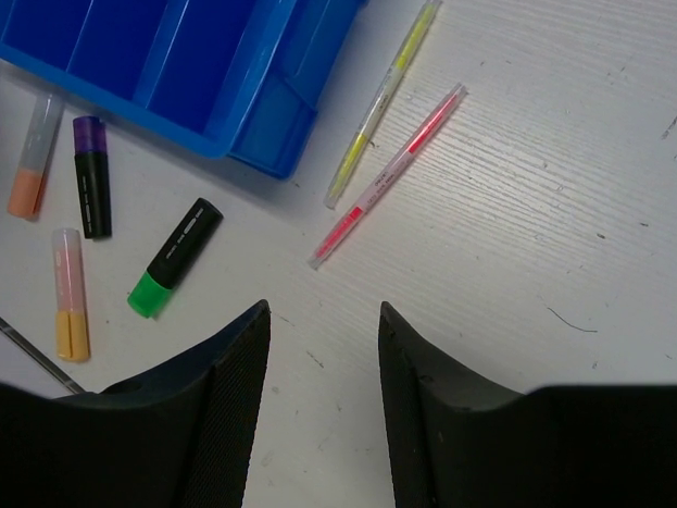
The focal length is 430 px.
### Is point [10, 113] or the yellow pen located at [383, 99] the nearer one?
The yellow pen located at [383, 99].

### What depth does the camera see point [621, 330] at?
About 23.5 cm.

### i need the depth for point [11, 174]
About 42.1 cm.

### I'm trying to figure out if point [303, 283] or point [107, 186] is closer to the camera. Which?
Point [303, 283].

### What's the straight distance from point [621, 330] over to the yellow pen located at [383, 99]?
About 20.0 cm.

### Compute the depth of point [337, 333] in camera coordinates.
About 29.4 cm.

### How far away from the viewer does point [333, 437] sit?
About 29.3 cm.

